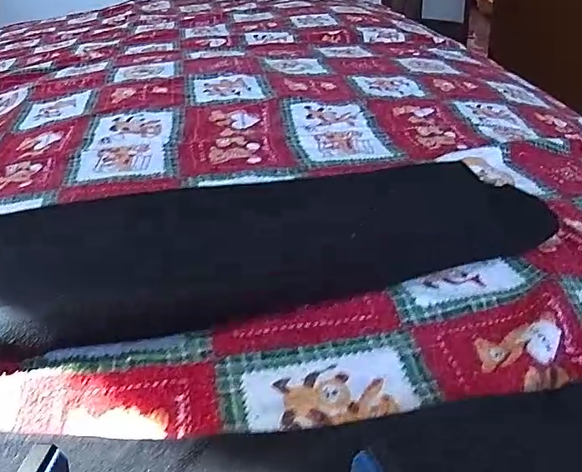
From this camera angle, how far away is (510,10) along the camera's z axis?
2548 millimetres

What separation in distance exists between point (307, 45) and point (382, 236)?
0.548 meters

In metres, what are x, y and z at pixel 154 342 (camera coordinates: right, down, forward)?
(-0.068, 0.053, 0.246)

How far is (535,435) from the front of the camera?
17.9cm

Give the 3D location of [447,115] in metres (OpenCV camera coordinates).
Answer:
(0.172, -0.134, 0.535)

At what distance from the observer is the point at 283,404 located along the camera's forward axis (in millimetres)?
214

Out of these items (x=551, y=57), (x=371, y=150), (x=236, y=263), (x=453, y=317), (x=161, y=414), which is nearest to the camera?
(x=161, y=414)

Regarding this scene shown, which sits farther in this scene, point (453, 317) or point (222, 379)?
point (453, 317)

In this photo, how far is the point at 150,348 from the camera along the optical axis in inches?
9.52

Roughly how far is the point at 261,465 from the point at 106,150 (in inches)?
13.61

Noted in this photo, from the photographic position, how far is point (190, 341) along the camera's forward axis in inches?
9.75

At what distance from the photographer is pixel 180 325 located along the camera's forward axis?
0.833 ft

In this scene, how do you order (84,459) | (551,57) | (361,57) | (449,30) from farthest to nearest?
(449,30) → (551,57) → (361,57) → (84,459)

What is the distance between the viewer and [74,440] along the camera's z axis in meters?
0.188

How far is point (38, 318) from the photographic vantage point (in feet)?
0.802

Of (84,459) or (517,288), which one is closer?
(84,459)

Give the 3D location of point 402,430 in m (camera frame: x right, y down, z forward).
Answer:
(0.047, 0.076, 0.193)

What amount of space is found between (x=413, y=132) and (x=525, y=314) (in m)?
0.279

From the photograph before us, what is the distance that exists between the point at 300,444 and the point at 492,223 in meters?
0.216

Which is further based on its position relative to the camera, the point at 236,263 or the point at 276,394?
the point at 236,263

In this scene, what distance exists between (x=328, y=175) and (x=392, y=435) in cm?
22.5

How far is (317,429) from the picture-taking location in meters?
0.196
